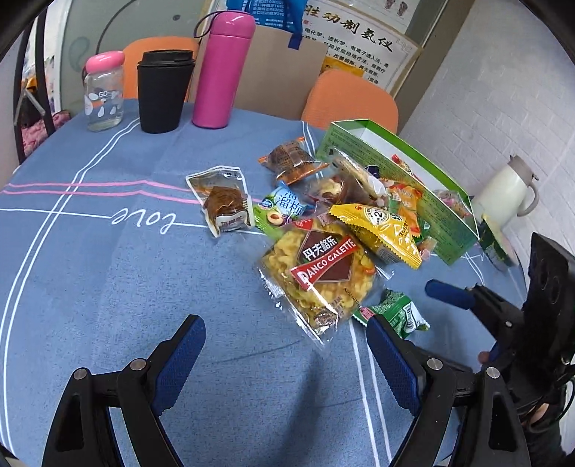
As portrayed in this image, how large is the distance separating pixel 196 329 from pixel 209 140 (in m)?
0.285

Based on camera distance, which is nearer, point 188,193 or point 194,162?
point 188,193

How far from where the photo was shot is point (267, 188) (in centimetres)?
26.4

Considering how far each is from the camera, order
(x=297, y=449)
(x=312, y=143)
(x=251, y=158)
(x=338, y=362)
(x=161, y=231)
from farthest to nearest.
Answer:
1. (x=312, y=143)
2. (x=251, y=158)
3. (x=161, y=231)
4. (x=338, y=362)
5. (x=297, y=449)

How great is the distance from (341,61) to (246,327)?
1099 millimetres

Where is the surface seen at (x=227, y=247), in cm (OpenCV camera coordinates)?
(-5.1, 1.2, 19.2)

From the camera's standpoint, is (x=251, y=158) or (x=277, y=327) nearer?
(x=277, y=327)

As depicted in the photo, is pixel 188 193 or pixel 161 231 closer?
pixel 161 231

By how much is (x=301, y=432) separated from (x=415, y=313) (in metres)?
0.133

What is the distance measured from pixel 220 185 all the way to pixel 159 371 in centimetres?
18.7

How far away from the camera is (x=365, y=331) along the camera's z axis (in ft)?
0.578

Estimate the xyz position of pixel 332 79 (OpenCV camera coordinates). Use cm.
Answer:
(14.3, -50.5, 61.6)

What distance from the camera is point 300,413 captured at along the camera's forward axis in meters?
0.118

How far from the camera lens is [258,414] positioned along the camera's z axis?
0.111 meters

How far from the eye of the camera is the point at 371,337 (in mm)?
101

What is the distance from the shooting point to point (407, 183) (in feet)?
0.938

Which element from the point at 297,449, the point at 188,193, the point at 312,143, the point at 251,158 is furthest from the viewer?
the point at 312,143

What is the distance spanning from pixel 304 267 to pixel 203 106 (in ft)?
0.964

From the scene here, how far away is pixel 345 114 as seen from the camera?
68.0 centimetres

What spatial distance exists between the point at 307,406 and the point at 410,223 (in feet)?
0.743

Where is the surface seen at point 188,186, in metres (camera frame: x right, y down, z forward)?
(-0.099, -0.049, 0.215)

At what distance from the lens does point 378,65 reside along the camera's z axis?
0.809 m

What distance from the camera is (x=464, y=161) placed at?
688mm
